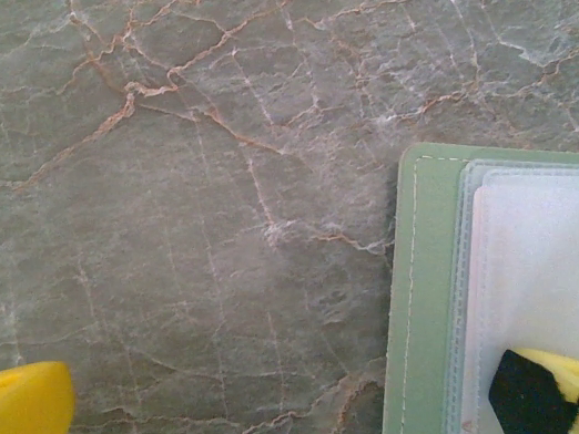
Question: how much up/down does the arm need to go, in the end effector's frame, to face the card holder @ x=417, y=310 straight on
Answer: Up: 0.6 centimetres

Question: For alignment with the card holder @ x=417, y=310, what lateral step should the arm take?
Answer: Right: 3.1 centimetres

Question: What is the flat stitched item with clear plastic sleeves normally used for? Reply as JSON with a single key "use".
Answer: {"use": "holding and protecting cards or small documents"}

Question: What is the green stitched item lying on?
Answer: the veined stone-look surface

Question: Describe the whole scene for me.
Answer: A grey-brown stone-look surface with pale and rusty veins fills most of the view. A green stitched holder with clear plastic sleeves lies at the right, partly cut off by the frame. Yellow tips, one with a black patch, poke in at the bottom left and bottom right and are probably the gripper's fingers.

